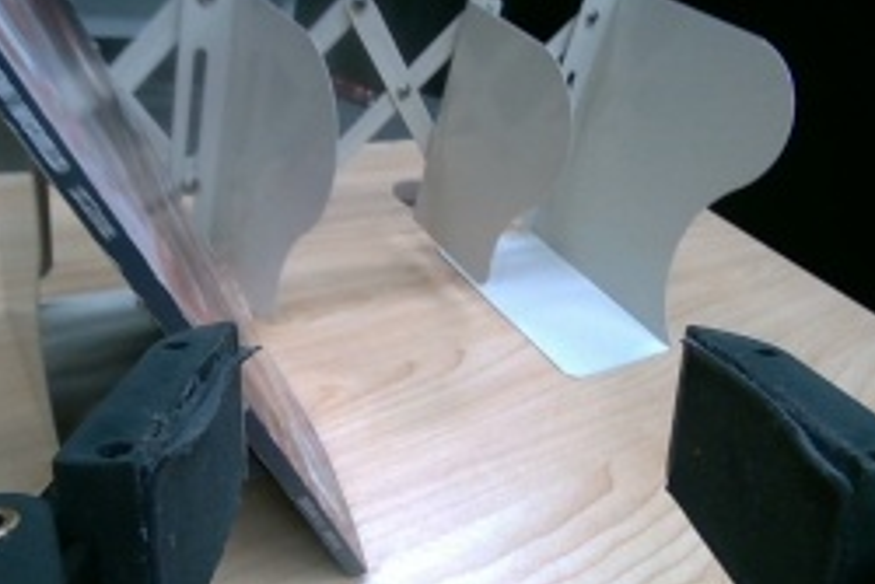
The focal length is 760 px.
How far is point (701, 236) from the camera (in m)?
0.589
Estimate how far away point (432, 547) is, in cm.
30.1
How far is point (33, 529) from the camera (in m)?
0.066
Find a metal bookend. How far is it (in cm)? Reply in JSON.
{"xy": [670, 82], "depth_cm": 41.8}
